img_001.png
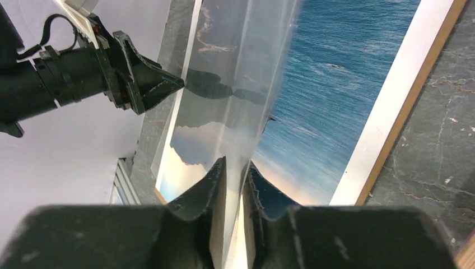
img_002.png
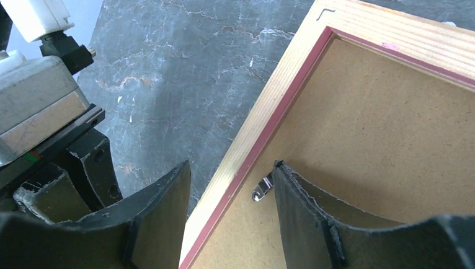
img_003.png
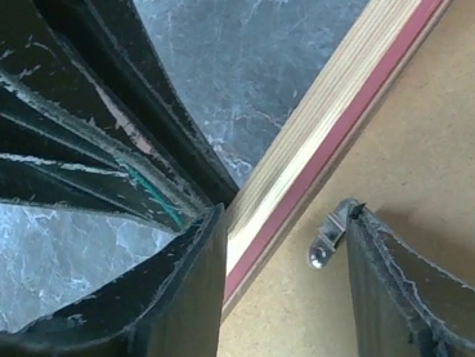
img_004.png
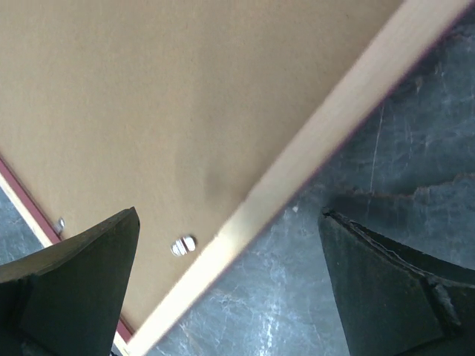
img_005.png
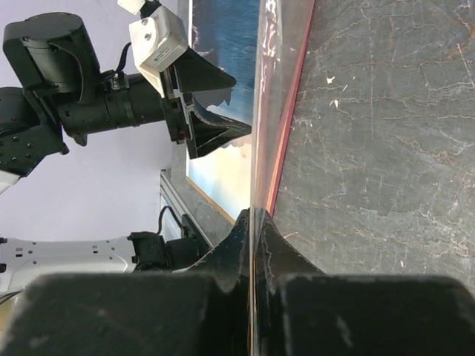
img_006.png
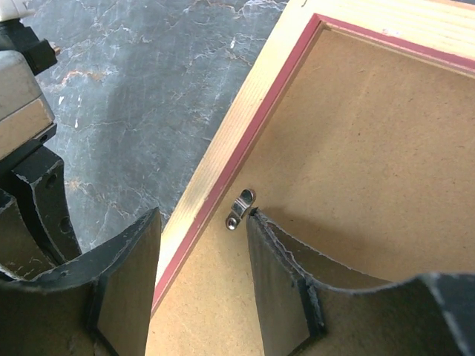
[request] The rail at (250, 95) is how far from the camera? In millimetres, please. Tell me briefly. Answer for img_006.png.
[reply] About 160 millimeters from the camera.
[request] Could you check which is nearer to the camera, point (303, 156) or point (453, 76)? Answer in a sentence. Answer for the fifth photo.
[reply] Point (453, 76) is closer.
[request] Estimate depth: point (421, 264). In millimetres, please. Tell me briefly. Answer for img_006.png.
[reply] Estimated at 122 millimeters.
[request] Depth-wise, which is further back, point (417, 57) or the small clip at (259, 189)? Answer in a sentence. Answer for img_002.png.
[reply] It would be the small clip at (259, 189).
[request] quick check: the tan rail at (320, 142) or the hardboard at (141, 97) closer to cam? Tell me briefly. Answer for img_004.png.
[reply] Going with the tan rail.
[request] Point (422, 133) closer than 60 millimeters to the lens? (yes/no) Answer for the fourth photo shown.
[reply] No
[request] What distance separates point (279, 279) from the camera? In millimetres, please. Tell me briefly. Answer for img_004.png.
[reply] About 176 millimeters from the camera.
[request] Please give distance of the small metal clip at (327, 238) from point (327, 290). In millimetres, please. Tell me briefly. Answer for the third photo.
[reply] Just about 15 millimeters.
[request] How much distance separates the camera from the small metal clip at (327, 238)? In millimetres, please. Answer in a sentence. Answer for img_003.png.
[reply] It's 161 millimeters away.
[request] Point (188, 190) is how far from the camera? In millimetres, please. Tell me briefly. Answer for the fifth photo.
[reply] Maybe 721 millimeters.
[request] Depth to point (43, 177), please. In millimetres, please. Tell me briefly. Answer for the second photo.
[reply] Approximately 129 millimeters.
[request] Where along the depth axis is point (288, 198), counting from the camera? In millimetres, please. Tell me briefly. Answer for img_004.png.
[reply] Around 160 millimeters.
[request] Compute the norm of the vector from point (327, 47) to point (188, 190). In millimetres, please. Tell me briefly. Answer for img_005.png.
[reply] Around 480 millimeters, point to point.
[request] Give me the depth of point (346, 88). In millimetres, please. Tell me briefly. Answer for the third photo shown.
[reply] Maybe 151 millimeters.
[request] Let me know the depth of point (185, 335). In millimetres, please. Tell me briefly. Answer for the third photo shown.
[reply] Estimated at 91 millimeters.
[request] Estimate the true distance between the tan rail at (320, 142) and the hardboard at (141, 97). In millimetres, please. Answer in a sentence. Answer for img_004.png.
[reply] I'd say 114 millimeters.
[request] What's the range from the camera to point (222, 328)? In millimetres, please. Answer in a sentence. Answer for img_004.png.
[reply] Its depth is about 210 millimeters.
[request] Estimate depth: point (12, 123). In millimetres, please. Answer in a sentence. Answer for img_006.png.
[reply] It's roughly 87 millimeters from the lens.
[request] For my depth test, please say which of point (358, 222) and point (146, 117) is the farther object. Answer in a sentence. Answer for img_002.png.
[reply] Point (146, 117) sits farther back.
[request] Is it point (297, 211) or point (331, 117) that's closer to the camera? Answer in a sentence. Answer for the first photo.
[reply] Pretty sure it's point (297, 211).
